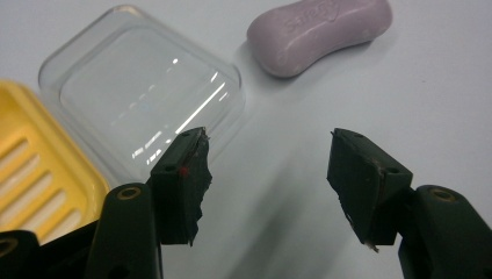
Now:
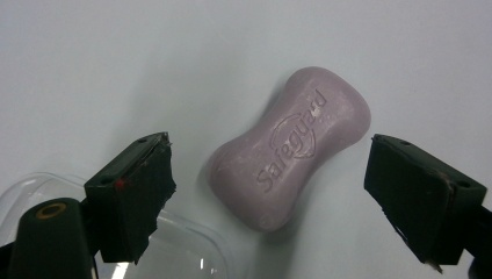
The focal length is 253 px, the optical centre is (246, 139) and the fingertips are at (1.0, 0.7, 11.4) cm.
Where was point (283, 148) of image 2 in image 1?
[311, 10]
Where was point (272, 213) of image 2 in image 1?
[288, 49]
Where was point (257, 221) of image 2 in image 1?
[274, 55]
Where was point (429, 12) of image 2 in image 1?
out of view
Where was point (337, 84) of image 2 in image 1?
out of view
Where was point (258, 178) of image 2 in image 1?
[285, 23]
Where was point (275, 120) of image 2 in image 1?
out of view
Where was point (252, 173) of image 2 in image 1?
[282, 19]
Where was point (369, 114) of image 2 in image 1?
[391, 13]
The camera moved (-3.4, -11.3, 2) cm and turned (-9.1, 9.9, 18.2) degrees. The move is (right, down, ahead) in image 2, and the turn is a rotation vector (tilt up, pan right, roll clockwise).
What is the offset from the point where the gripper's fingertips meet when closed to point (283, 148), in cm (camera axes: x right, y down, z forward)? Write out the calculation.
In image 1: (311, 10)
Lens distortion: small
With the camera's turn undone = (311, 10) rotated by (9.1, -9.9, -18.2) degrees = (217, -51)
Parallax in y = -51 - 148 = -199 px
Pixels from centre = -51 - 139 = -190 px
Depth = (focal length · move down - pixels from centre · move ahead) / parallax = (253 · (-11.3) - (-190) · 2) / (-199) = (-2858.9 - (-380)) / (-199) = -2478.9 / (-199) = 12.5 cm
Right of the camera = (x - centre x) · depth / focal length = (283 - 246) · 12.5 / 253 = 1.8 cm
Down from the camera = (y - centre y) · depth / focal length = (148 - 139) · 12.5 / 253 = 0.4 cm
Offset = (right, down, depth) - fingertips = (1.8, 0.4, 12.5) - (1.0, 0.7, 11.4) = (0.8, -0.3, 1.1) cm
If I closed now, would that point be between the fingertips? maybe
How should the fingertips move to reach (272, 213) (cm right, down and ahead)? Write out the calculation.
In image 1: (288, 49)
Lens distortion: small
With the camera's turn undone = (288, 49) rotated by (9.1, -9.9, -18.2) degrees = (207, -1)
Parallax in y = -1 - 213 = -214 px
Pixels from centre = -1 - 139 = -140 px
Depth = (focal length · move down - pixels from centre · move ahead) / parallax = (253 · (-11.3) - (-140) · 2) / (-214) = (-2858.9 - (-280)) / (-214) = -2578.9 / (-214) = 12.1 cm
Right of the camera = (x - centre x) · depth / focal length = (272 - 246) · 12.1 / 253 = 1.2 cm
Down from the camera = (y - centre y) · depth / focal length = (213 - 139) · 12.1 / 253 = 3.5 cm
Offset = (right, down, depth) - fingertips = (1.2, 3.5, 12.1) - (1.0, 0.7, 11.4) = (0.2, 2.8, 0.7) cm
If I closed now, would that point be between the fingertips? no
